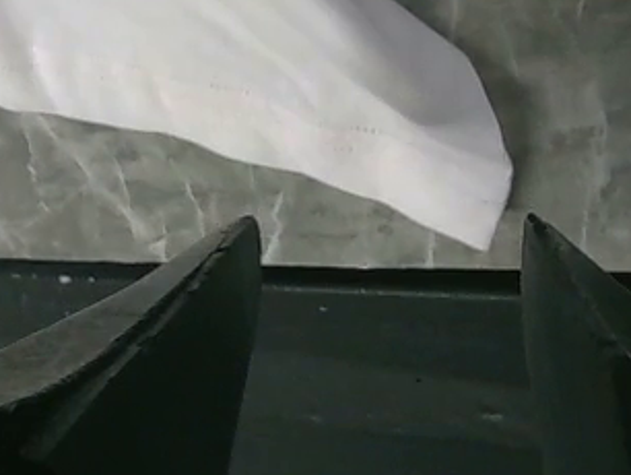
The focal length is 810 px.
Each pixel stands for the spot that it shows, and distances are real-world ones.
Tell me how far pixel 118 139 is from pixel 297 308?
0.235 feet

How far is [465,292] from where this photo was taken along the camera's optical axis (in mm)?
215

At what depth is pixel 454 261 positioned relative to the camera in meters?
0.21

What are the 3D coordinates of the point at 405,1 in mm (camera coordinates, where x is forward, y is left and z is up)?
(160, -18, 48)

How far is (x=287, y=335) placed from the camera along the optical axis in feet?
0.86

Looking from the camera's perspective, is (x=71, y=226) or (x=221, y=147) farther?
(x=71, y=226)

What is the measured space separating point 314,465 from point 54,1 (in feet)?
0.63

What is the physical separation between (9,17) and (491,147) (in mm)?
130

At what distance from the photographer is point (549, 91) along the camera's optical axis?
0.16 m

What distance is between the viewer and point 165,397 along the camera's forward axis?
10.1cm

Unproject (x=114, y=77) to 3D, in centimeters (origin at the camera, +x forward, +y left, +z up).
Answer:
(21.3, 5.1, 4.2)

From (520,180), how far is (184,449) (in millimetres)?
103

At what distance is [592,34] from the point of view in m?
0.15

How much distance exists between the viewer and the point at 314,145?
198 mm

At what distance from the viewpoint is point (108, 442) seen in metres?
0.08

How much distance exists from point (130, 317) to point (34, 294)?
231 mm

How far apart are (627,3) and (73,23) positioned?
0.445 feet

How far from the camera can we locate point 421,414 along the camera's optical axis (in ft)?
0.85

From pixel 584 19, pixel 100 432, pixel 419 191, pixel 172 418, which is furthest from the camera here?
pixel 419 191

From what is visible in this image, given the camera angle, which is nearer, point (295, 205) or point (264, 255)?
point (295, 205)

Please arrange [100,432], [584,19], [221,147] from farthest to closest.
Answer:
[221,147], [584,19], [100,432]

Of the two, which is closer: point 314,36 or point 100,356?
point 100,356

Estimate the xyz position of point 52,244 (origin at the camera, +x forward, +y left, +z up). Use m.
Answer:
(0.289, 0.088, -0.001)
